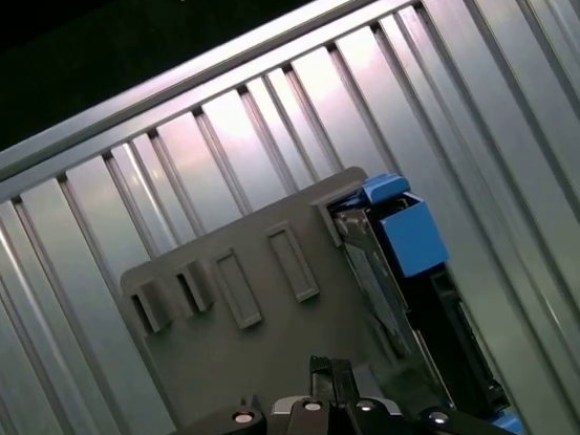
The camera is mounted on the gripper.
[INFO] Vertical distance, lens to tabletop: 327 mm.
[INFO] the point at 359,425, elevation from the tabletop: 224 mm.
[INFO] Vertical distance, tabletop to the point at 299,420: 223 mm.
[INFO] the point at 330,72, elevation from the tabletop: 0 mm.
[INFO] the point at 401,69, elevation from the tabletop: 0 mm.
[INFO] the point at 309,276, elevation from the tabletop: 17 mm.
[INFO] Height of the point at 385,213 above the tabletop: 153 mm.
